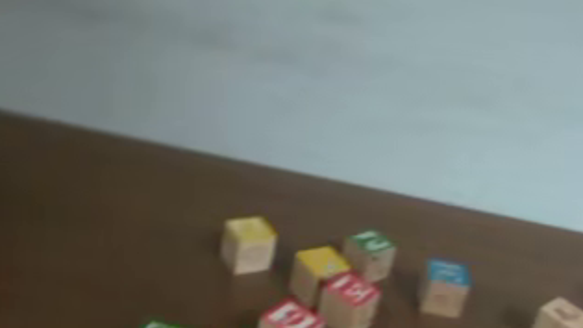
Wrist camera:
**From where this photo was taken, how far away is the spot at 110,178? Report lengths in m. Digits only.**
0.562

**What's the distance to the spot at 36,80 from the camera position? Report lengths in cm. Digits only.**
65.1

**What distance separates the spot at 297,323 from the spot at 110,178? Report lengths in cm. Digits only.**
27.3

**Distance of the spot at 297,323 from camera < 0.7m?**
yes

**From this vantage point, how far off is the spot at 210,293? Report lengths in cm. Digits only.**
43.0

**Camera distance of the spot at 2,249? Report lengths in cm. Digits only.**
43.9

